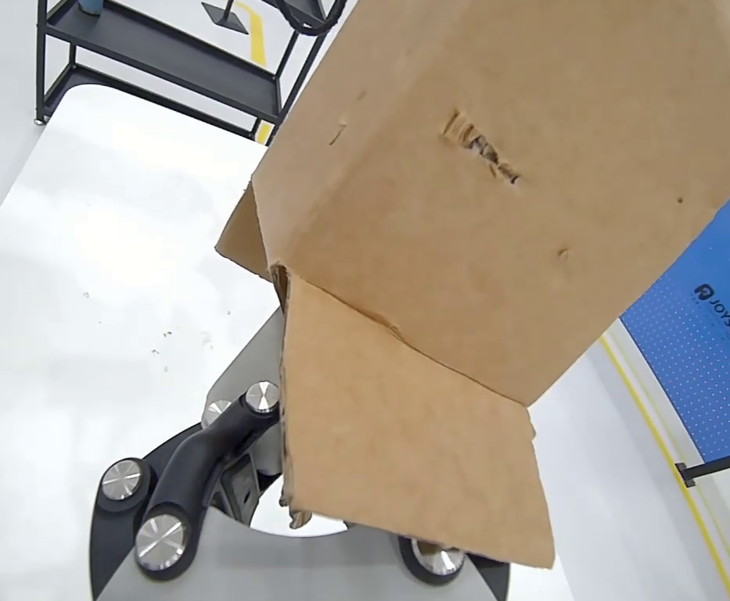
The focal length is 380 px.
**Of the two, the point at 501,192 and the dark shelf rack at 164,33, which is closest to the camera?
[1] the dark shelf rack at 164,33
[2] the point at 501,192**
2

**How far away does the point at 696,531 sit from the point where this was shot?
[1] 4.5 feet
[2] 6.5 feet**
2

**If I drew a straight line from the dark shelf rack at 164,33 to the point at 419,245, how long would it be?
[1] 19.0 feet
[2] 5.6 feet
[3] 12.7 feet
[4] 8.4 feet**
2

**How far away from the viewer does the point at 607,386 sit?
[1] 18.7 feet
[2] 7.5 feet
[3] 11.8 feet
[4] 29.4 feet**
2

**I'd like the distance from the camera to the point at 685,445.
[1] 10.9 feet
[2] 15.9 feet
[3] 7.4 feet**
3

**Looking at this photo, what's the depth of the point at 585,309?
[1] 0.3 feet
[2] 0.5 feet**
1

